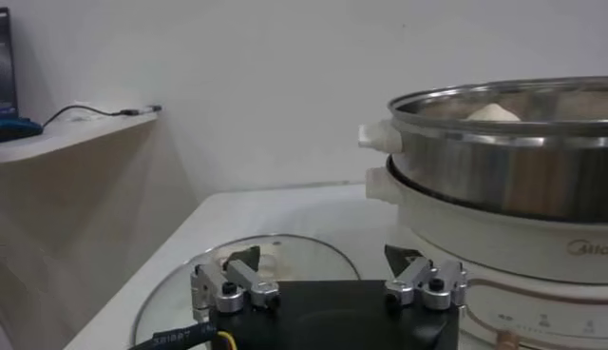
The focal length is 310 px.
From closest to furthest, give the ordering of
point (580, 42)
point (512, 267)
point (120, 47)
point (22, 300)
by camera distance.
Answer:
point (512, 267) < point (580, 42) < point (120, 47) < point (22, 300)

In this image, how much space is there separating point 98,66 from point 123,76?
0.059 metres

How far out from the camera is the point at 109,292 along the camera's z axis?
89.5 centimetres

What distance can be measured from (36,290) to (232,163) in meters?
0.749

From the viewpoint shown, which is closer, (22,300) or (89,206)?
(89,206)

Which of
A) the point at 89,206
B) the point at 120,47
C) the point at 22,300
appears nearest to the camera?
the point at 120,47

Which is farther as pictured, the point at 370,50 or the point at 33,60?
the point at 33,60

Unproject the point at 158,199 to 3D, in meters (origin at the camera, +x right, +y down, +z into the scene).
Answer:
(-0.375, 0.053, 0.783)

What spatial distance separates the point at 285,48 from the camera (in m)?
0.641

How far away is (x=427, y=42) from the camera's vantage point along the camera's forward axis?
0.609m

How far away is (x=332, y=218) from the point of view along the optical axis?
22.71 inches

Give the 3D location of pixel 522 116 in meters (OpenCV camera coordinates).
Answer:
(0.290, -0.083, 0.416)

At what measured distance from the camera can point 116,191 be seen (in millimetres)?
784

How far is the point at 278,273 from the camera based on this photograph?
0.395m

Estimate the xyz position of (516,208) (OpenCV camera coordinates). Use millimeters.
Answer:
(158, 23, 234)

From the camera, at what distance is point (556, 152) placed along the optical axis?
208mm

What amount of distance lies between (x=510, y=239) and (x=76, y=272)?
1061mm

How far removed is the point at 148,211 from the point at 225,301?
74.5cm

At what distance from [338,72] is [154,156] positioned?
1.554 ft

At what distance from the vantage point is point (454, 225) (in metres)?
0.276

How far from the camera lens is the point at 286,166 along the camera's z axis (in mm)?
729

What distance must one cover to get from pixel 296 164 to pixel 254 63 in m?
0.237
